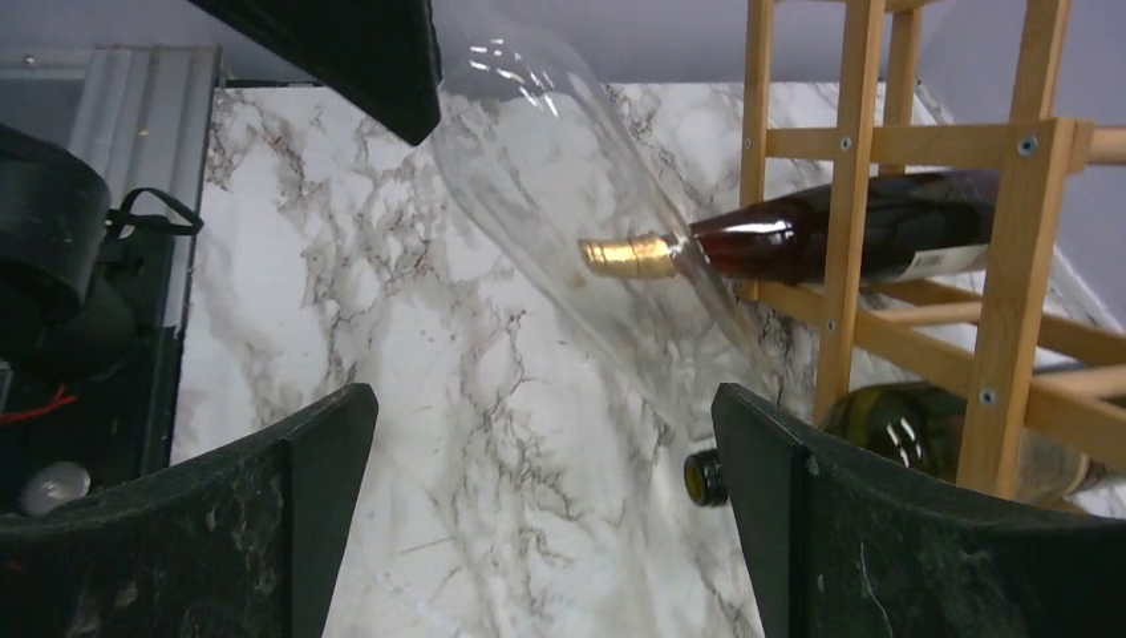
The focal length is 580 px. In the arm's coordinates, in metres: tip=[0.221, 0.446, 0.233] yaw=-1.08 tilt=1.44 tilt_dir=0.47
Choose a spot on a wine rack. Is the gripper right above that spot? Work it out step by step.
Wine rack: at (1037, 146)
Going straight down, the gripper lands at: (495, 557)
Offset right in the picture ≈ 0.184 m
Offset up in the picture ≈ 0.109 m
Picture right, in the arm's axes = (cos(yaw), sin(yaw)) = (cos(-1.08), sin(-1.08)) = (0.471, -0.882)
Picture up, in the arm's axes = (-sin(yaw), cos(yaw)) = (0.882, 0.471)
Move = offset right × picture right + offset up × picture up = 0.184 × (0.471, -0.882) + 0.109 × (0.882, 0.471) = (0.183, -0.111) m
Target = tip + move = (0.221, 0.446) + (0.183, -0.111) = (0.404, 0.335) m
Length of the move = √(0.183² + (-0.111)²) = 0.214 m
Lined up (within 0.02 m)? 0.214 ≥ 0.02, so no
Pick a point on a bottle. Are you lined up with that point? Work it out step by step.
Bottle: at (928, 222)
Going straight down, the gripper lands at: (495, 557)
Offset right in the picture ≈ 0.262 m
Offset up in the picture ≈ 0.190 m
Picture right, in the arm's axes = (cos(yaw), sin(yaw)) = (cos(-1.08), sin(-1.08)) = (0.471, -0.882)
Picture up, in the arm's axes = (-sin(yaw), cos(yaw)) = (0.882, 0.471)
Move = offset right × picture right + offset up × picture up = 0.262 × (0.471, -0.882) + 0.190 × (0.882, 0.471) = (0.291, -0.142) m
Target = tip + move = (0.221, 0.446) + (0.291, -0.142) = (0.512, 0.304) m
Length of the move = √(0.291² + (-0.142)²) = 0.324 m
Lined up (within 0.02 m)? 0.324 ≥ 0.02, so no
